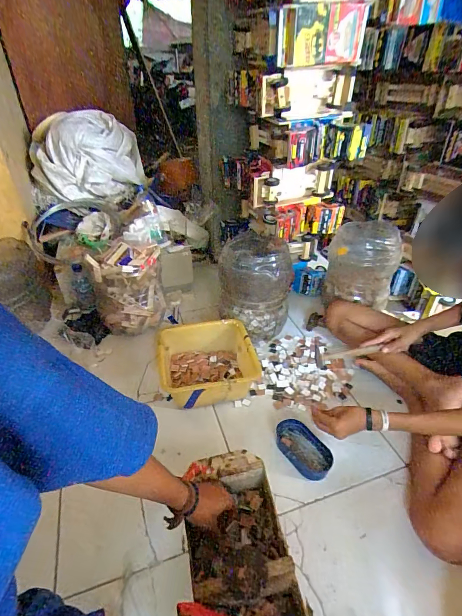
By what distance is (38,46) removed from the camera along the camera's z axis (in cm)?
127.2

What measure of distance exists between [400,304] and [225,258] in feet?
3.153

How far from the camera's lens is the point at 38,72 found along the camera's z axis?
1.292 metres

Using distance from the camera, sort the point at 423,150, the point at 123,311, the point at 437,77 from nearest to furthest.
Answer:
the point at 123,311, the point at 437,77, the point at 423,150

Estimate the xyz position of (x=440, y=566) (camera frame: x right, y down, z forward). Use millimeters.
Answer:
(389, 481, 627)

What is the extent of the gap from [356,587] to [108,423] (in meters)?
0.614

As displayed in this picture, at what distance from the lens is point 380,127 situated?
4.839ft

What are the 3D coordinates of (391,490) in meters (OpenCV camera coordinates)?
(0.360, 0.407, 0.753)

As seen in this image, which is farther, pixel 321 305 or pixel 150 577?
pixel 321 305

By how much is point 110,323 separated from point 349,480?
33.59 inches

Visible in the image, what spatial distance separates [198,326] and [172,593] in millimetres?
641

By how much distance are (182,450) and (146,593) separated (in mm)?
281

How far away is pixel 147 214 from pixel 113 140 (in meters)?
0.364

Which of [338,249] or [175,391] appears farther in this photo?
[338,249]

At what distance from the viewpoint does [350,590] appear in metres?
0.627

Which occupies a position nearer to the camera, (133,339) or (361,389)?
(361,389)

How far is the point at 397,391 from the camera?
0.967m

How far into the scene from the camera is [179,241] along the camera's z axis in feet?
4.379

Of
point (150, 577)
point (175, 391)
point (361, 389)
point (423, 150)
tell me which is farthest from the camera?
point (423, 150)

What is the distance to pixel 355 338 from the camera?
1.091m

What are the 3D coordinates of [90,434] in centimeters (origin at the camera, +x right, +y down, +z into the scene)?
(-13.8, 12.5, 33.1)

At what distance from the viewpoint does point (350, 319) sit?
3.674 ft

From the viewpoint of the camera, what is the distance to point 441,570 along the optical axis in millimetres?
622
